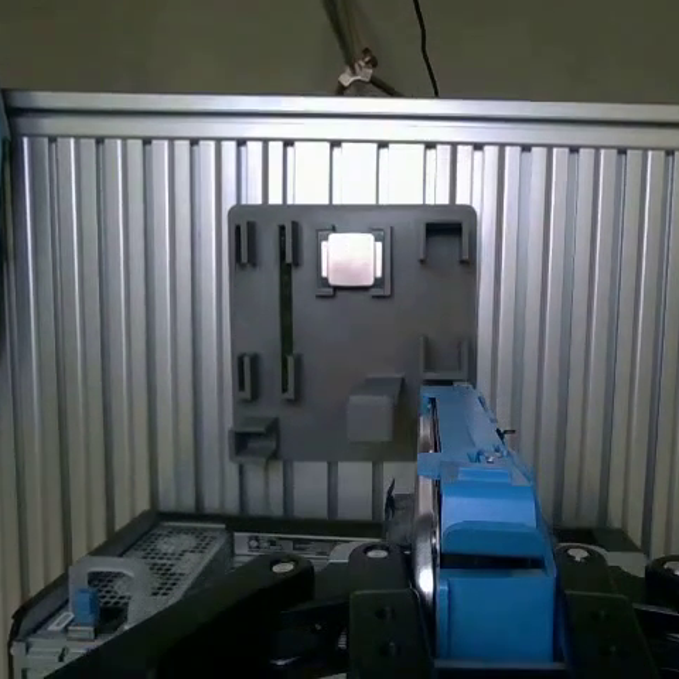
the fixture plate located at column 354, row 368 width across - 20.5 cm
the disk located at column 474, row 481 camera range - 10.6 cm
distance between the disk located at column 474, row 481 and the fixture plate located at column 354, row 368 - 36.8 cm
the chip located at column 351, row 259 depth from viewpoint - 44.6 cm
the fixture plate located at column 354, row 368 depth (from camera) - 46.8 cm
